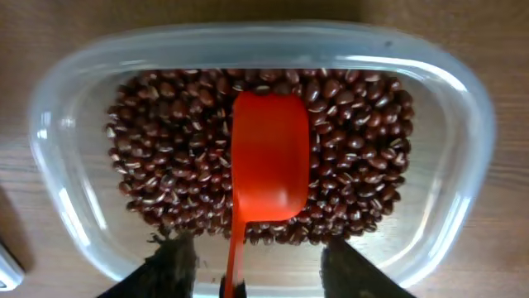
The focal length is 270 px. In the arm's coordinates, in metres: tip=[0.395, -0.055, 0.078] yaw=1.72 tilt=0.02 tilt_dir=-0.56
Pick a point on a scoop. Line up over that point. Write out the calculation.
Scoop: at (270, 121)
Spot straight below the gripper: (262, 215)
Offset right in the picture ~ 0.003 m
Offset up in the picture ~ 0.038 m
Picture right, in the arm's axes = (cos(yaw), sin(yaw)) = (cos(1.72), sin(1.72)) = (-0.149, 0.989)
Picture up, in the arm's axes = (-sin(yaw), cos(yaw)) = (-0.989, -0.149)
Move = offset right * picture right + offset up * picture up = 0.003 * (-0.149, 0.989) + 0.038 * (-0.989, -0.149) = (-0.038, -0.003) m
Goal = tip + move = (0.395, -0.055) + (-0.038, -0.003) = (0.357, -0.058) m
Length of the move = sqrt((-0.038)**2 + (-0.003)**2) = 0.038 m
Lined up before moving (within 0.02 m)? 0.038 >= 0.02, so no
